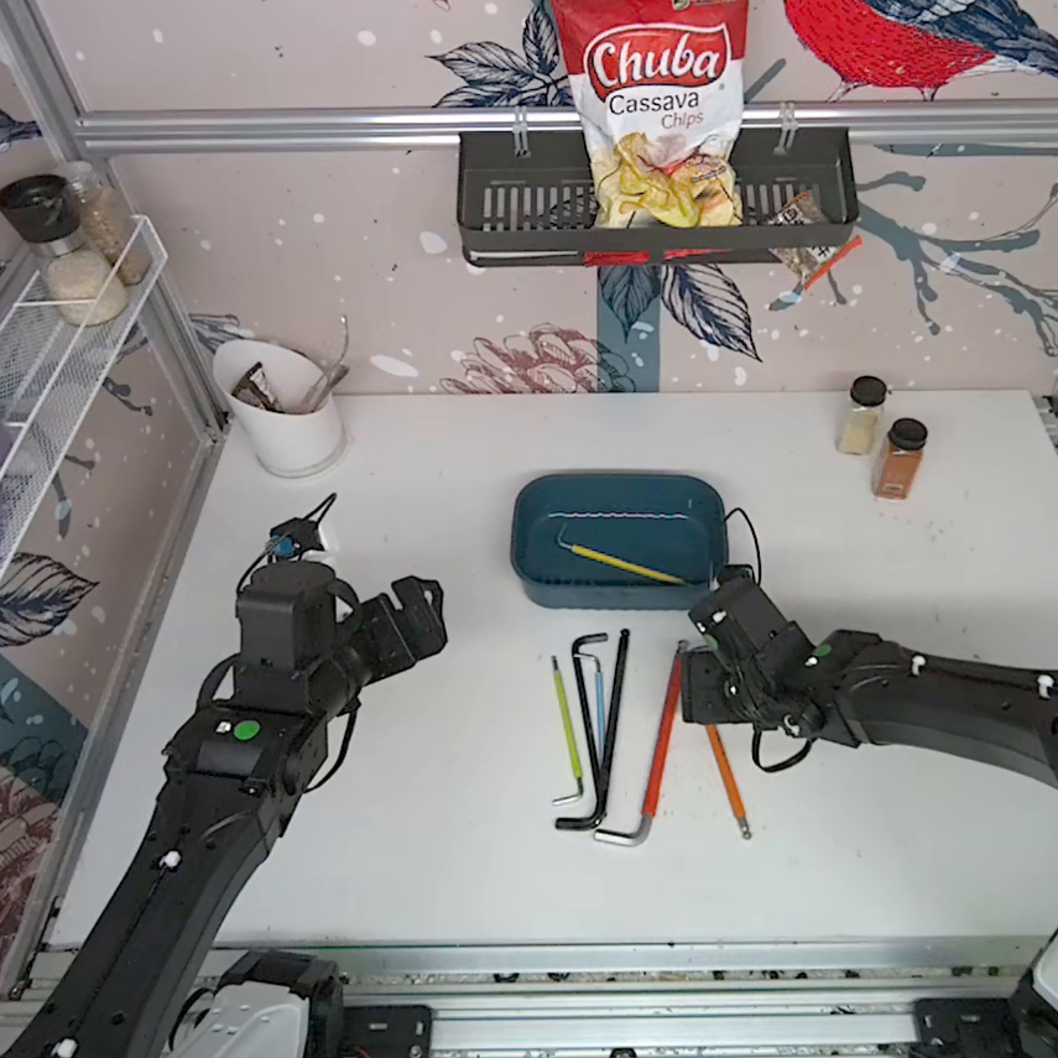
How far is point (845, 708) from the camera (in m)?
0.647
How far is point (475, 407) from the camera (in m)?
1.261
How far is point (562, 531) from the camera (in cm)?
109.2
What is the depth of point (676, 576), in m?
1.049
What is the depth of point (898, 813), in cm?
86.9
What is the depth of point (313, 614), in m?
0.618
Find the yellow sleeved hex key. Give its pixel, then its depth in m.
(558, 529), 1.092 m
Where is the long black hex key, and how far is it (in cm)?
(624, 637), 100.3 cm
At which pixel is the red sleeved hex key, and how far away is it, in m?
(658, 759), 0.913 m
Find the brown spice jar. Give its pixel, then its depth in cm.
(896, 478), 110.1 cm
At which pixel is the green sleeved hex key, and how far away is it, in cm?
(566, 718), 94.7 cm
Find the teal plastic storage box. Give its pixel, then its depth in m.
(574, 537), 1.098 m
